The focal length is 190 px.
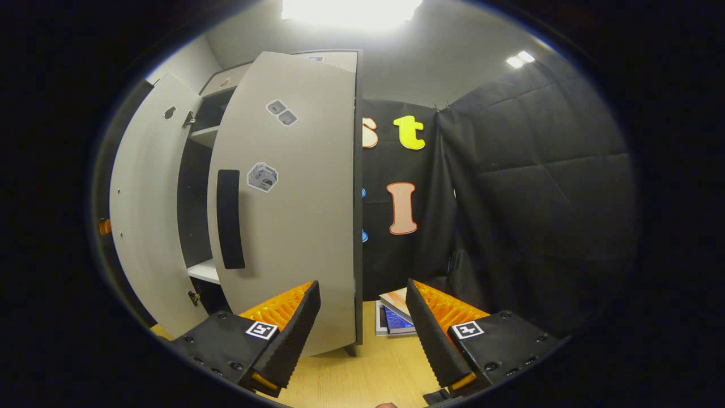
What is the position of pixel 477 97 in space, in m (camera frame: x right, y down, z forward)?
(0.615, -0.679, 0.650)

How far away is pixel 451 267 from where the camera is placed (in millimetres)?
964

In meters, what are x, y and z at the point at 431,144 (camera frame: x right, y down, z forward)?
(0.452, -0.476, 1.074)

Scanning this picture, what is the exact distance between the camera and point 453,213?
38.98 inches

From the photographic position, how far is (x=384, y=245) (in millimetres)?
1028

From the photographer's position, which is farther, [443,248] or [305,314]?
[443,248]

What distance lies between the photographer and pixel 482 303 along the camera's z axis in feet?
2.069

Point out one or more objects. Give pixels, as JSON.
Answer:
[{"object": "floor", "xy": [368, 374]}]

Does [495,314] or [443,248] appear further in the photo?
[443,248]

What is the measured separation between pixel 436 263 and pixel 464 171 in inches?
25.05

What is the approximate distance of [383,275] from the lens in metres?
1.021

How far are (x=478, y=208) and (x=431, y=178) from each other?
0.396 meters

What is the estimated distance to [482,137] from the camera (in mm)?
678

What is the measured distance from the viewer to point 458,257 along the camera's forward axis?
93.1cm

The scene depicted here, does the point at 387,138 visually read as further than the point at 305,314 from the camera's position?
Yes

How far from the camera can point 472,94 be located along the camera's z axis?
2.249 ft

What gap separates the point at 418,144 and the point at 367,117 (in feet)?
1.247

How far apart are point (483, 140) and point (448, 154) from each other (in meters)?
0.325
